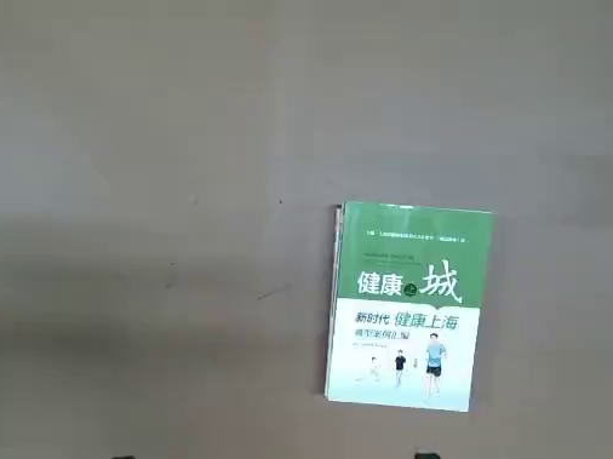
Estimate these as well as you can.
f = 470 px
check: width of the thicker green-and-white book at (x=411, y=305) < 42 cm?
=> yes
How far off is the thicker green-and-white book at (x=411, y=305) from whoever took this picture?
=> That's 0.555 m.
